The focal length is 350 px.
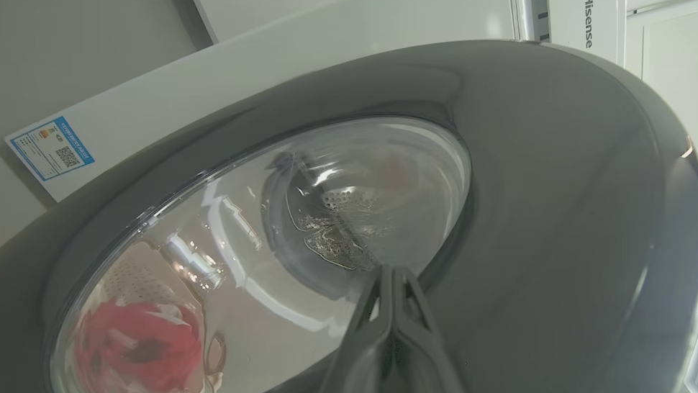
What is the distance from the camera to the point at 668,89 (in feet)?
2.56

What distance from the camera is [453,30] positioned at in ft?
1.11

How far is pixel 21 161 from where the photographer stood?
485mm

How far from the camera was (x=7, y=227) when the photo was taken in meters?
0.50

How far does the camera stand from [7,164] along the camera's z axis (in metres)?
0.48

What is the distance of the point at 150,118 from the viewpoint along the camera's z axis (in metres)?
0.45

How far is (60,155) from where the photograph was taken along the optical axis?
0.48m
